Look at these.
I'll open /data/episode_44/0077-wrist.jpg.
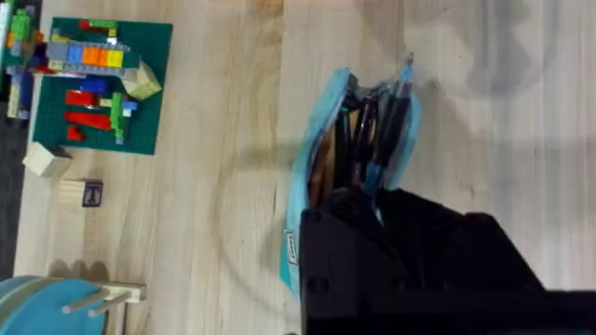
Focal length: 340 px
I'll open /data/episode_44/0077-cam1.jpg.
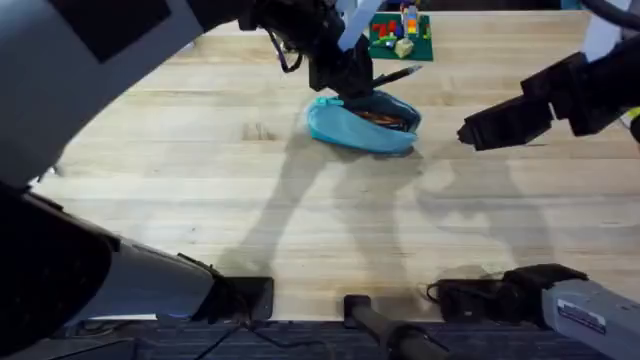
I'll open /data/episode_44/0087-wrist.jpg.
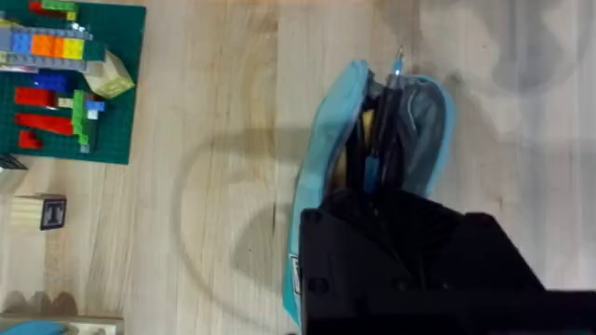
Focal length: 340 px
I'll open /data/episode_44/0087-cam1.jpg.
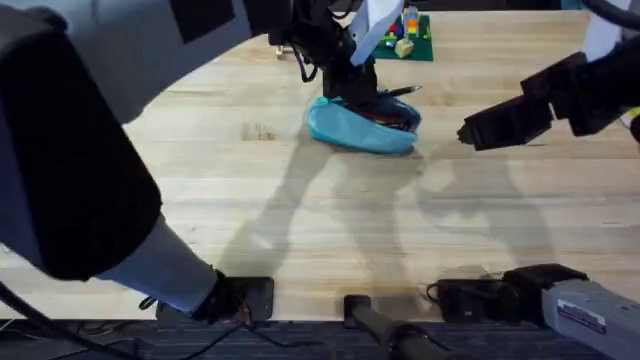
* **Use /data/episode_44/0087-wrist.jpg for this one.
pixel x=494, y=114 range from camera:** 31.8 cm
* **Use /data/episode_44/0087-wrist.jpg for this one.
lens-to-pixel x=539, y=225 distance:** 31.0 cm
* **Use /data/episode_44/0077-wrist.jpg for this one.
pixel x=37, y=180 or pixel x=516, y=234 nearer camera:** Pixel x=516, y=234
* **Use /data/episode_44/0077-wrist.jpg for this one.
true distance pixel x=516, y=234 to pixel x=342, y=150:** 20.0 cm
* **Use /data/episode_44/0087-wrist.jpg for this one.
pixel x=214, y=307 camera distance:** 32.4 cm
